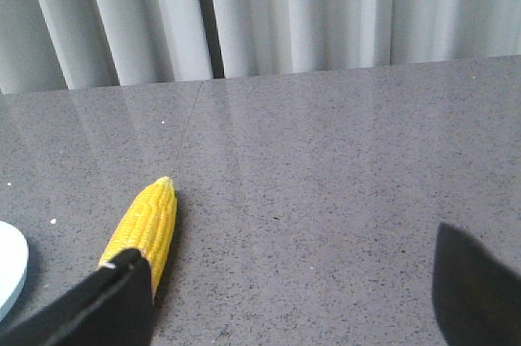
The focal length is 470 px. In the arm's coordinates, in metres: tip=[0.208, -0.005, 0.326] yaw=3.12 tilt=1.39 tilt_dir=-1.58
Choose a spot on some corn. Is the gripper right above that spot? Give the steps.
Corn: pixel (146, 229)
Where the gripper would land: below the image
Gap right in the image ≈ -0.143 m
Gap up in the image ≈ 0.226 m
Image right, in the arm's axes = (cos(yaw), sin(yaw)) = (cos(3.12), sin(3.12)) = (-1.000, 0.022)
Image up, in the arm's axes = (-sin(yaw), cos(yaw)) = (-0.022, -1.000)
Move = gap right · image right + gap up · image up = -0.143 · (-1.000, 0.022) + 0.226 · (-0.022, -1.000) = (0.138, -0.229) m
Goal = tip + move = (0.208, -0.005) + (0.138, -0.229) = (0.346, -0.234) m
Length of the move = √(0.138² + (-0.229)²) = 0.267 m
Lined up (within 0.02 m)? 0.267 ≥ 0.02, so no
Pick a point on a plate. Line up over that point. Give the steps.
Plate: pixel (5, 253)
Where the gripper would land: below the image
Gap right in the image ≈ -0.284 m
Gap up in the image ≈ 0.241 m
Image right, in the arm's axes = (cos(yaw), sin(yaw)) = (cos(3.12), sin(3.12)) = (-1.000, 0.022)
Image up, in the arm's axes = (-sin(yaw), cos(yaw)) = (-0.022, -1.000)
Move = gap right · image right + gap up · image up = -0.284 · (-1.000, 0.022) + 0.241 · (-0.022, -1.000) = (0.279, -0.247) m
Goal = tip + move = (0.208, -0.005) + (0.279, -0.247) = (0.487, -0.252) m
Length of the move = √(0.279² + (-0.247)²) = 0.373 m
Lined up before moving (within 0.02 m)? 0.373 ≥ 0.02, so no
